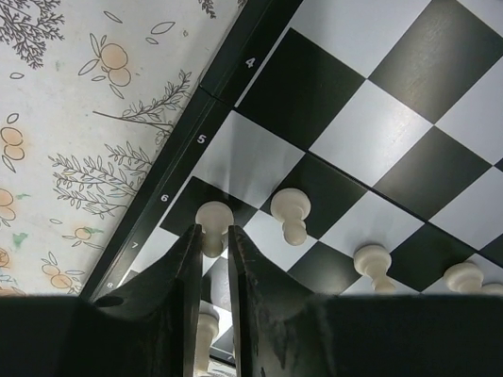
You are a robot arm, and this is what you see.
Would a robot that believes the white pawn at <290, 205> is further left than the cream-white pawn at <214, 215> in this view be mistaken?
yes
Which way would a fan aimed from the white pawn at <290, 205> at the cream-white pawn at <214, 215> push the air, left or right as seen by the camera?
left
